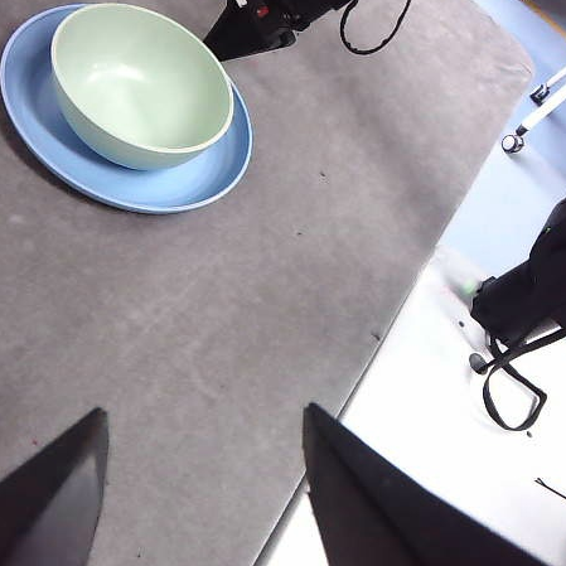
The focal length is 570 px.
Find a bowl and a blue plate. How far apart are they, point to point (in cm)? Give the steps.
Bowl: pixel (143, 90), depth ≈ 48.8 cm
Blue plate: pixel (188, 187), depth ≈ 45.4 cm
Difference in the image plane ≈ 9.7 cm
Depth difference = 48.8 - 45.4 = 3.4 cm
Straight-line distance = √(difference in the image plane² + depth difference²) = √(9.7² + 3.4²) = 10.3 cm
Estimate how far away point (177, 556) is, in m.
0.333
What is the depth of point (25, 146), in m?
0.417
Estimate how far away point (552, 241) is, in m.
0.463
